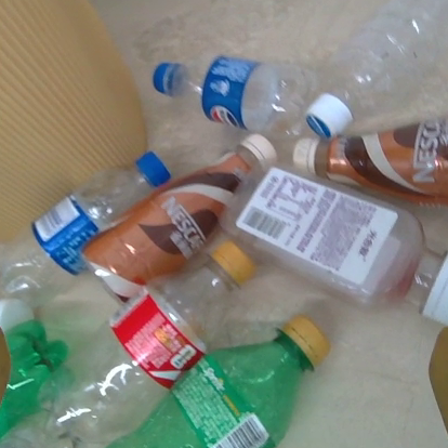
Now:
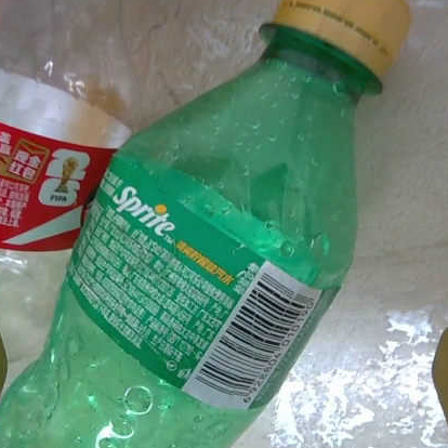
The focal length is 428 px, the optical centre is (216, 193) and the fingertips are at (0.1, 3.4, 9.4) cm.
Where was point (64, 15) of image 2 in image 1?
[202, 293]
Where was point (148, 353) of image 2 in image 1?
[200, 431]
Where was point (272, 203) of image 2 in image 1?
[261, 393]
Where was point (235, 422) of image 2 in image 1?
out of view
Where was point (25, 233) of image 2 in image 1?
[159, 372]
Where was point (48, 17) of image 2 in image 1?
[198, 292]
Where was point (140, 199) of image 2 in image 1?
[214, 374]
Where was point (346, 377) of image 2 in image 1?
out of view
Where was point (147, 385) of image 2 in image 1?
[194, 445]
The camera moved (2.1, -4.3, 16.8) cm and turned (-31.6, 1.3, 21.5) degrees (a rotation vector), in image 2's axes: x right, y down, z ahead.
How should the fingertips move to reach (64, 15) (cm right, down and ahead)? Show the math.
Same point in image 1: (202, 293)
Lens distortion: small
With the camera's turn undone = (202, 293) rotated by (31.6, -1.3, -21.5) degrees = (185, 56)
Disparity in x = 185 - 64 = 121 px
Pixels from centre = 185 - 216 = -31 px
Depth = (focal length * move right - pixels from centre * move ahead) / disparity = (428 * 2.1 - (-31) * 16.8) / 121 = (898.8 - (-520.8)) / 121 = 1419.6 / 121 = 11.7 cm
Right of the camera = (x - centre x) * depth / focal length = (64 - 216) * 11.7 / 428 = -4.2 cm
Down from the camera = (y - centre y) * depth / focal length = (15 - 193) * 11.7 / 428 = -4.9 cm
Offset = (right, down, depth) - fingertips = (-4.2, -4.9, 11.7) - (0.1, 3.4, 9.4) = (-4.3, -8.3, 2.3) cm
If I closed now, would that point be between the fingertips? no
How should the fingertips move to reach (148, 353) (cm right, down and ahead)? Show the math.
Same point in image 1: (200, 431)
Lens distortion: small
With the camera's turn undone = (200, 431) rotated by (31.6, -1.3, -21.5) degrees = (229, 172)
Disparity in y = 172 - 353 = -181 px
Pixels from centre = 172 - 193 = -21 px
Depth = (focal length * move down - pixels from centre * move ahead) / disparity = (428 * (-4.3) - (-21) * 16.8) / (-181) = (-1840.4 - (-352.8)) / (-181) = -1487.6 / (-181) = 8.2 cm
Right of the camera = (x - centre x) * depth / focal length = (148 - 216) * 8.2 / 428 = -1.3 cm
Down from the camera = (y - centre y) * depth / focal length = (353 - 193) * 8.2 / 428 = 3.1 cm
Offset = (right, down, depth) - fingertips = (-1.3, 3.1, 8.2) - (0.1, 3.4, 9.4) = (-1.4, -0.3, -1.2) cm
If I closed now, would that point be between the fingertips? yes
